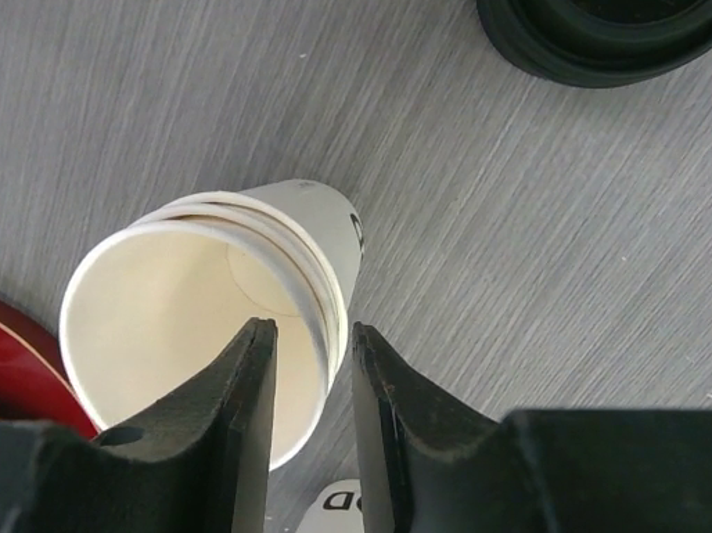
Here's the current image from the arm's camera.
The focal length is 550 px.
camera-to-pixel 409,233 distance: 28.5 cm
Distance (pixel 10,7, pixel 71,94): 5.7 cm
pixel 112,366 distance from lens: 17.3 cm
est. distance pixel 310,146 to pixel 389,165: 4.2 cm
sensor-to-pixel 10,7 distance: 28.7 cm
point-to-point distance pixel 112,366–pixel 409,233: 16.3 cm
pixel 71,94 distance to camera: 29.7 cm
